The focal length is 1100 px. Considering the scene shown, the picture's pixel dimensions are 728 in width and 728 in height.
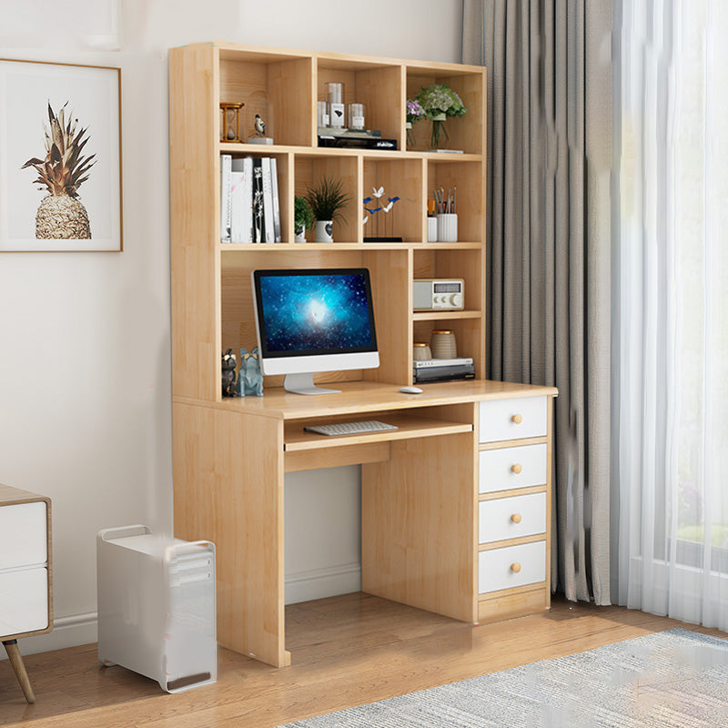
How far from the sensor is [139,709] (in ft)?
10.2

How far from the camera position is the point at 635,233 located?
3957 mm

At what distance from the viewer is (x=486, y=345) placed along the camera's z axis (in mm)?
4426

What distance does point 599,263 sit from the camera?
3.98m

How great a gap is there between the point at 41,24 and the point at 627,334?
226 cm

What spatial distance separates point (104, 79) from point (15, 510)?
144 centimetres

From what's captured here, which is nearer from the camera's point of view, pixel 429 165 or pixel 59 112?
pixel 59 112

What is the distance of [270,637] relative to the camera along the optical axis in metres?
3.46

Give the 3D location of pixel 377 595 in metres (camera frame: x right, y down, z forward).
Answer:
(0.05, 0.90, 4.29)

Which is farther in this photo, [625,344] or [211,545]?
[625,344]

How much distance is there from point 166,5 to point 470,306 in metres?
1.59

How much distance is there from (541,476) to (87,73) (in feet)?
6.89

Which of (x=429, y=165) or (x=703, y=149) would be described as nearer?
(x=703, y=149)

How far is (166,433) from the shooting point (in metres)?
3.82

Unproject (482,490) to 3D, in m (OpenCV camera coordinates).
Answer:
(0.42, 0.45, 3.86)

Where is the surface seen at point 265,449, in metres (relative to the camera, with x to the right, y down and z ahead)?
(-0.31, 0.27, 3.42)

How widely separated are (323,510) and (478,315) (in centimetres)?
97

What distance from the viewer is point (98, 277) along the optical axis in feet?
11.9

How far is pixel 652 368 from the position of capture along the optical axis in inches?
155

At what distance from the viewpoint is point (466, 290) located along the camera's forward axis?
434 centimetres

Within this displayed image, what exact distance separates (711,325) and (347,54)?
5.28 ft
